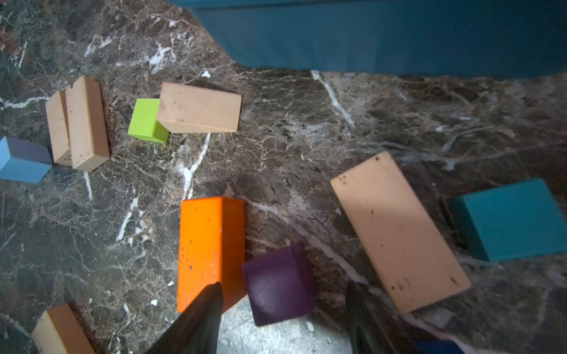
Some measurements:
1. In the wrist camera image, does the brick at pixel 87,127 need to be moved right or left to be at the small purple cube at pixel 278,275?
right
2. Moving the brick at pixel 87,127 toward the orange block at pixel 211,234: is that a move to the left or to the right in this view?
right
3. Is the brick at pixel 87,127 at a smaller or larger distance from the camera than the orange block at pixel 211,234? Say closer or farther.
farther
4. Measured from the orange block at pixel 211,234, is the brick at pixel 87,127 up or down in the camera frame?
up
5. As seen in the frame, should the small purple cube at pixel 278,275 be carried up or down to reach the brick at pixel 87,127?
up
